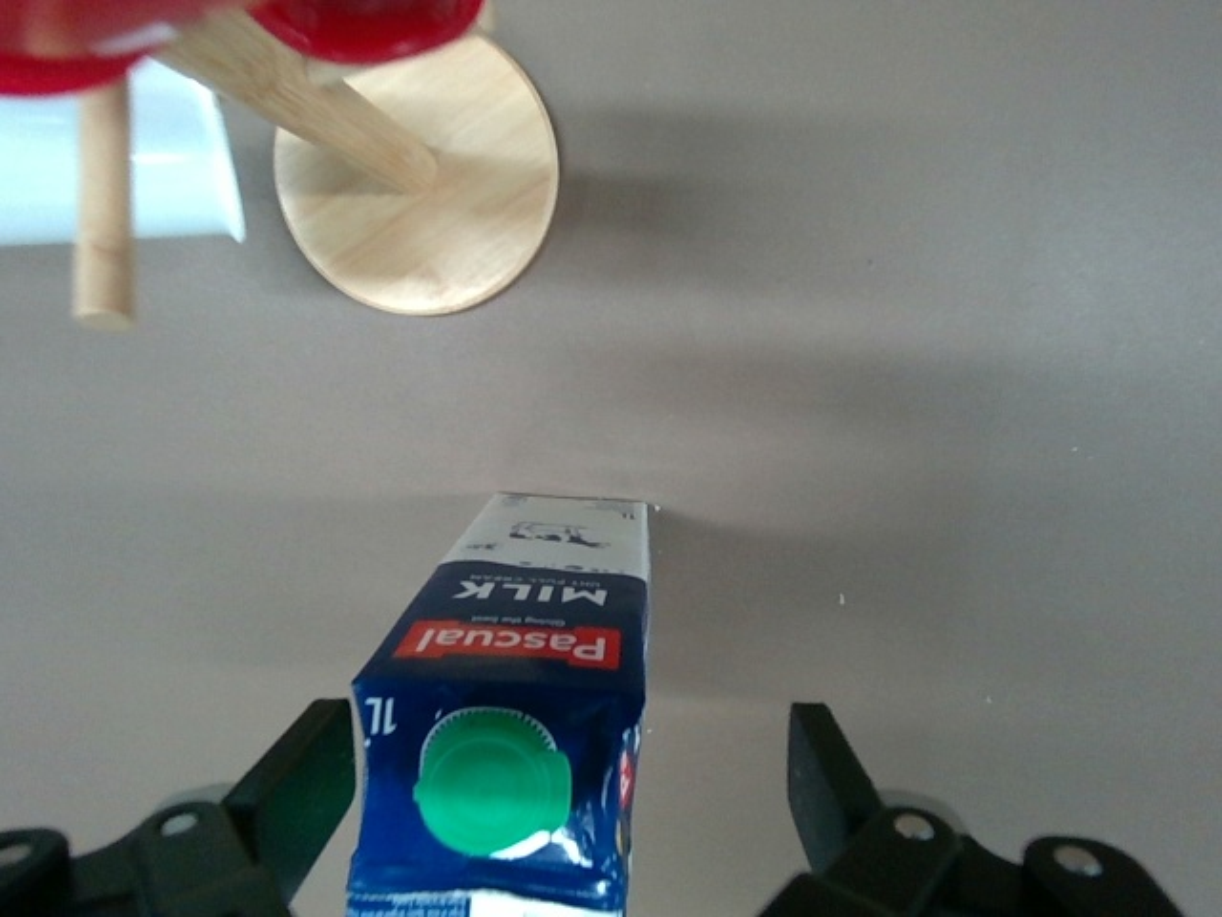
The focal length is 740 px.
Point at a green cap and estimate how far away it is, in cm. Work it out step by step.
Pixel: (493, 788)
Endpoints: (419, 805), (558, 751)
Apparent size = √((558 − 419)² + (805 − 751)²) = 149 px
Real size ≈ 3.4 cm
Distance from the camera = focal length × real size ÷ apparent size = 740 × 3.4 ÷ 149 = 16.9 cm
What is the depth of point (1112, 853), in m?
0.10
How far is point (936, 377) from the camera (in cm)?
34.4
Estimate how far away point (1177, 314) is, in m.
0.34
